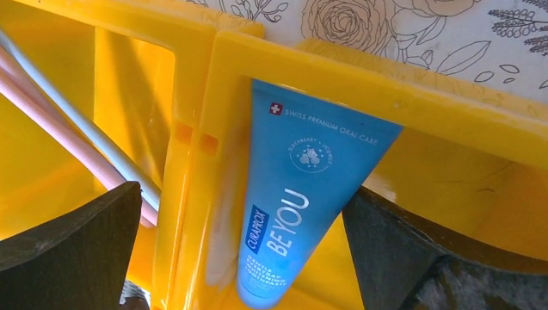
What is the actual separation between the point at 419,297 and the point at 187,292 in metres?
0.090

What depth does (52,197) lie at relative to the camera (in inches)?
8.56

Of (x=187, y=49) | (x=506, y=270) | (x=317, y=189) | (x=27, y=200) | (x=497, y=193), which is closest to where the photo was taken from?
(x=506, y=270)

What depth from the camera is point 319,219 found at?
13.7cm

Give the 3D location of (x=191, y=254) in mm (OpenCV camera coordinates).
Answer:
(-31, 37, 136)

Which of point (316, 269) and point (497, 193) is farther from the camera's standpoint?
point (316, 269)

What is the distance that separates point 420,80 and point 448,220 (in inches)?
2.95

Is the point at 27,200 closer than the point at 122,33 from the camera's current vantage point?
No

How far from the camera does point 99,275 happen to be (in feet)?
0.340

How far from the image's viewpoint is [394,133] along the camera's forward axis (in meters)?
0.108

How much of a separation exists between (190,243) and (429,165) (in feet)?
0.361

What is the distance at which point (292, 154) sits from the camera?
123 millimetres

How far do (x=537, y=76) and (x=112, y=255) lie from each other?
0.166m

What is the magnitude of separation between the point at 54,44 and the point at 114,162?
6.9 cm

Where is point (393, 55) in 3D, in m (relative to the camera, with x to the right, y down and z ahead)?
(0.050, -0.042, 0.161)

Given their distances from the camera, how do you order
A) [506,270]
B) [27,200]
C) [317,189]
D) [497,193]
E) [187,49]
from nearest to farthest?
[506,270], [187,49], [317,189], [497,193], [27,200]

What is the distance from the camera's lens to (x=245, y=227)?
161 millimetres

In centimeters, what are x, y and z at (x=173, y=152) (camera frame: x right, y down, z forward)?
(-3.3, -0.1, 12.1)

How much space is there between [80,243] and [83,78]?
146mm

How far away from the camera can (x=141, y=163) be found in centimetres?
23.0

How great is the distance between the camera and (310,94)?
98mm

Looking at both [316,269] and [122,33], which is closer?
[122,33]

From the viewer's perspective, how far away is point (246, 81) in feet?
0.352
